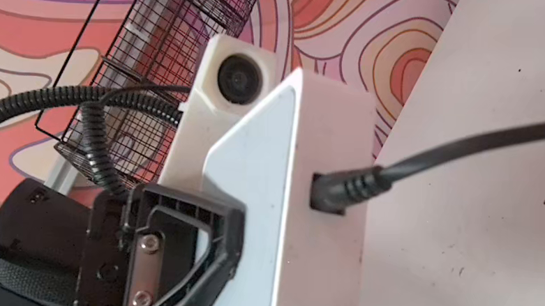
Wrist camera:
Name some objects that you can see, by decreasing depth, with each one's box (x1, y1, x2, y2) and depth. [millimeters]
1. black plastic object: [216, 54, 262, 105], 217 mm
2. black plastic object: [309, 165, 393, 215], 106 mm

